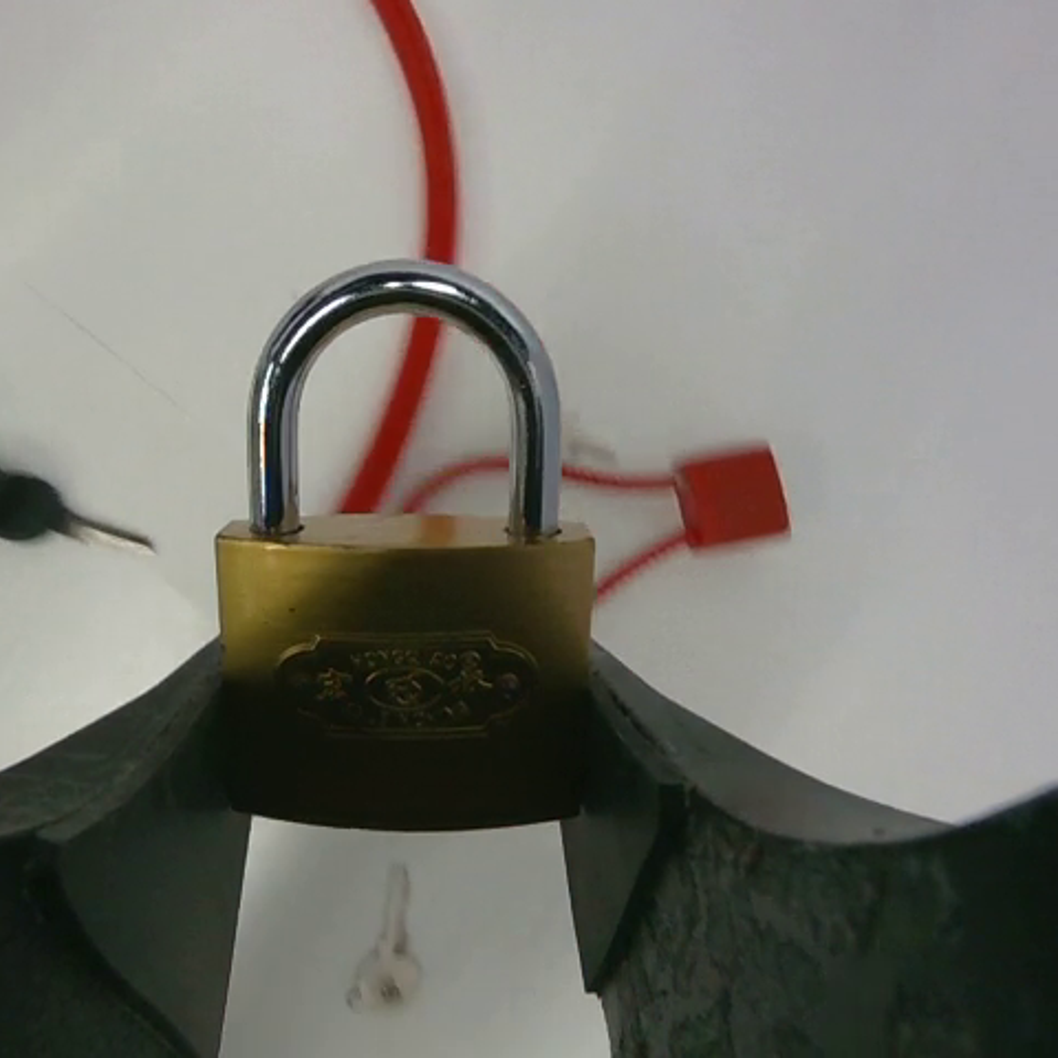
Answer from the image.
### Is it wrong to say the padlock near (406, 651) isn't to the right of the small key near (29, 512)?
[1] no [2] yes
2

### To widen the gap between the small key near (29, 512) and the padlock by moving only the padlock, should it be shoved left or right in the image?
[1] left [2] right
2

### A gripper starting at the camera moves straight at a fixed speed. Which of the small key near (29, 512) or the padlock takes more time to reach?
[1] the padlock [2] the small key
2

